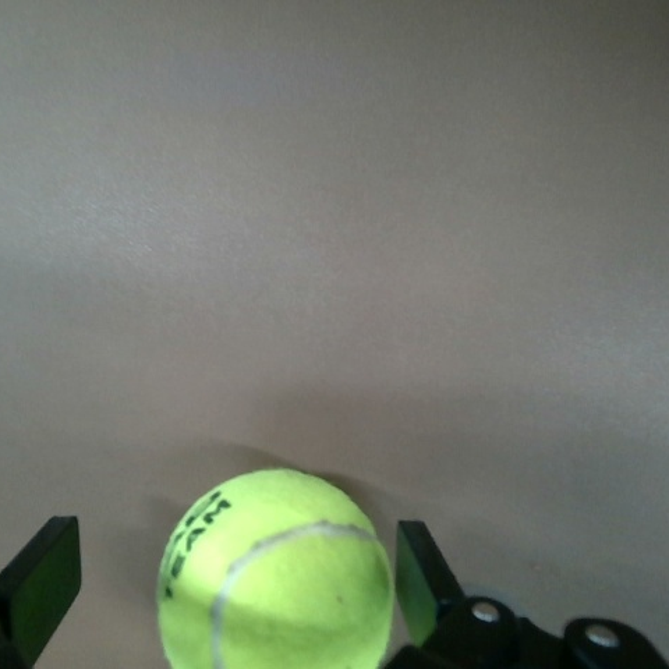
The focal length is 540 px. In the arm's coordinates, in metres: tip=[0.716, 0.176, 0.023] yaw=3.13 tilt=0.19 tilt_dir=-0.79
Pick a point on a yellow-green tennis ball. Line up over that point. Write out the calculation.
Yellow-green tennis ball: at (276, 579)
Going straight down, the gripper lands at: (242, 532)
Error right in the picture ≈ 0.014 m
Error up in the picture ≈ -0.001 m
Picture right, in the arm's axes = (cos(yaw), sin(yaw)) = (cos(3.13), sin(3.13)) = (-1.000, 0.012)
Picture up, in the arm's axes = (-sin(yaw), cos(yaw)) = (-0.012, -1.000)
Move = error right × picture right + error up × picture up = 0.014 × (-1.000, 0.012) + (-0.001) × (-0.012, -1.000) = (-0.014, 0.001) m
Goal = tip + move = (0.716, 0.176) + (-0.014, 0.001) = (0.702, 0.177) m
Length of the move = √((-0.014)² + 0.001²) = 0.014 m
Lined up already (within 0.02 m)? 0.014 < 0.02, so yes
